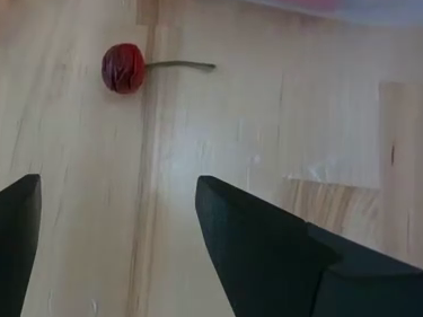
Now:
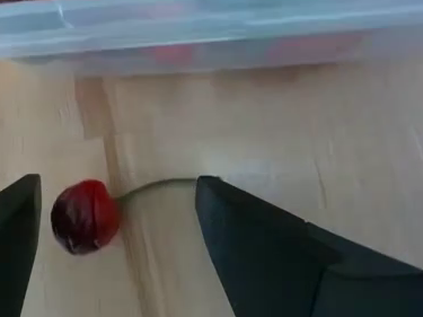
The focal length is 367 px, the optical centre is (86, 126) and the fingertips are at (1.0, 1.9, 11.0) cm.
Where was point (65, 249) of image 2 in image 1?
[106, 86]
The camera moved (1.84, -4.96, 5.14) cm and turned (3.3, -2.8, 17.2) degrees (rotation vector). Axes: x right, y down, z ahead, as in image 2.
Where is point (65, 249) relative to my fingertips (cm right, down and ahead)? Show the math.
Match in image 1: (106, 86)
Lens distortion: small
Corrected for the turn = (106, 86) rotated by (-3.3, 2.8, -17.2) degrees = (114, 100)
Shift in y = 100 − 249 = -149 px
Pixels from centre = 100 − 126 = -26 px
Depth = (focal length × move down − pixels from centre × move ahead) / shift = (367 × (-4.96) − (-26) × 5.14) / (-149) = (-1820.32 − (-133.64)) / (-149) = -1686.68 / (-149) = 11.3 cm
Right of the camera = (x − centre x) × depth / focal length = (65 − 86) × 11.3 / 367 = -0.6 cm
Down from the camera = (y − centre y) × depth / focal length = (249 − 126) × 11.3 / 367 = 3.8 cm
From the fingertips = (right, down, depth) − fingertips = (-0.6, 3.8, 11.3) − (1.0, 1.9, 11.0) = (-1.6, 1.9, 0.3) cm
If I closed now, would that point be between the fingertips? no
